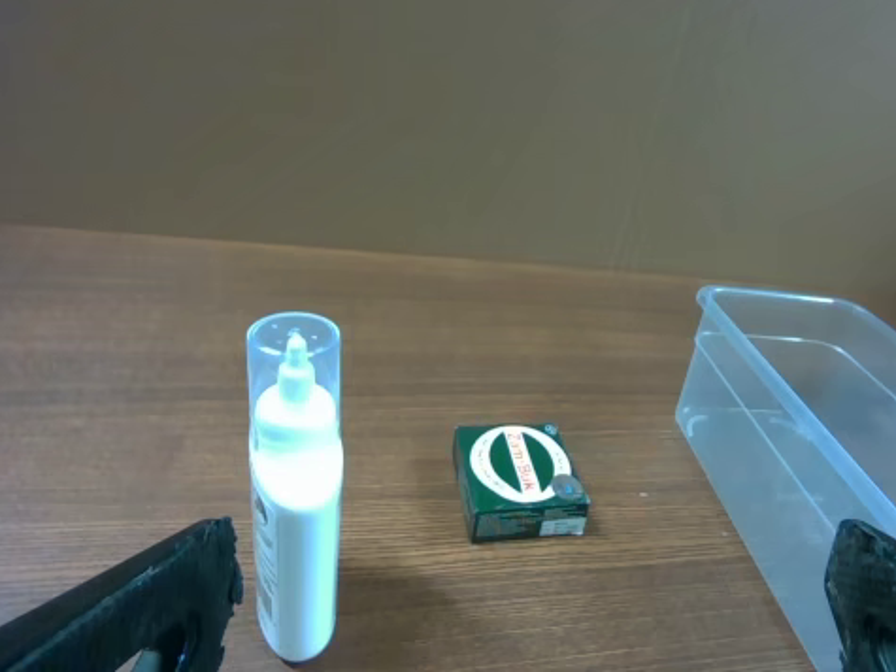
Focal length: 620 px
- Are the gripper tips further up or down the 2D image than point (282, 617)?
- In the 2D image, the gripper tips appear further up.
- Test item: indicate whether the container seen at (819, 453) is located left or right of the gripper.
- Looks like right.
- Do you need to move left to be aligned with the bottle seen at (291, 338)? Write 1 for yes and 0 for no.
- 1
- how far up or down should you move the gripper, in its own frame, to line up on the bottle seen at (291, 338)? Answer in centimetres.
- In the end effector's frame, the vertical correction needed to align with the bottle seen at (291, 338) is 2.0 centimetres down.
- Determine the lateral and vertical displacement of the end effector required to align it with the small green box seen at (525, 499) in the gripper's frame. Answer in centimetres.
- Move the gripper 0.7 centimetres to the left and 14.3 centimetres down.
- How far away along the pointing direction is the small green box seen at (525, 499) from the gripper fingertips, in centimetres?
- 17.6 centimetres ahead.
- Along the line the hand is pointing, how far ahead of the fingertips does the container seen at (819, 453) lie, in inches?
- Roughly 6.1 inches ahead of the tips.
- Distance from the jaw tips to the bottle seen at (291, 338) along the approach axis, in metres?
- 0.114 metres more.
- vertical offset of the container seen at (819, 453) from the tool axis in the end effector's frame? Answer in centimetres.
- In the end effector's frame, the vertical correction needed to align with the container seen at (819, 453) is 9.9 centimetres down.
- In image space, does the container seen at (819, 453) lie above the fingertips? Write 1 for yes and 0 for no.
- 1.
